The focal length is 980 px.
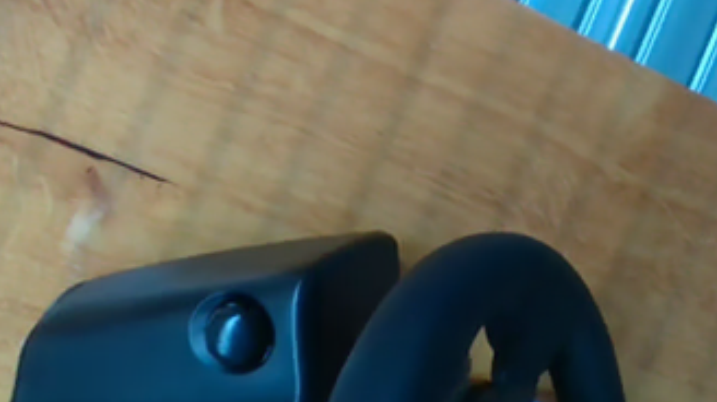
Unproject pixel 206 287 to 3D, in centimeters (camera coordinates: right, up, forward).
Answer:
(-6.2, -3.6, 40.9)

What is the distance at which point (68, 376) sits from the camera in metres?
0.420

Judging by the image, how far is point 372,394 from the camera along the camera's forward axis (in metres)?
0.297

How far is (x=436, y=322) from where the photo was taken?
1.051 ft

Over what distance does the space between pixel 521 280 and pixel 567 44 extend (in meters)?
0.232

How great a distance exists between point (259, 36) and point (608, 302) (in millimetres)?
250

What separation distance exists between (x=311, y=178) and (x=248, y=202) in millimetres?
36

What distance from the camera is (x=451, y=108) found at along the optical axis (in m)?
0.547

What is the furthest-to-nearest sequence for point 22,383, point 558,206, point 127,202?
point 558,206 > point 127,202 > point 22,383

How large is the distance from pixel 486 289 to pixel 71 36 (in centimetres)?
26.9

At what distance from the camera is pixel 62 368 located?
42.3 cm

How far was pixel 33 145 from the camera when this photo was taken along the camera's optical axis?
501mm

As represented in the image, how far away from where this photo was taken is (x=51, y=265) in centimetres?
50.4

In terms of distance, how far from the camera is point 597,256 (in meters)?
0.569

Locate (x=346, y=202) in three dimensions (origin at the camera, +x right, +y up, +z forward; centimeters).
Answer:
(-0.6, -0.1, 53.5)

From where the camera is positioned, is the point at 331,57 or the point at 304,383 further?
the point at 331,57

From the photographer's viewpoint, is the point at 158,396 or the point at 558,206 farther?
the point at 558,206

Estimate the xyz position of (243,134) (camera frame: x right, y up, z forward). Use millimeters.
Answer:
(-60, 35, 523)

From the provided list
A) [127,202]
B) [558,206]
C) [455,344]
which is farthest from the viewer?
[558,206]

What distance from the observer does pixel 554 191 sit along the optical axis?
0.562 m

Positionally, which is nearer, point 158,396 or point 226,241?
point 158,396

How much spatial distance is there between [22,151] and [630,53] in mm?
338

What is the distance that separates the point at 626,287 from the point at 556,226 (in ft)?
0.191
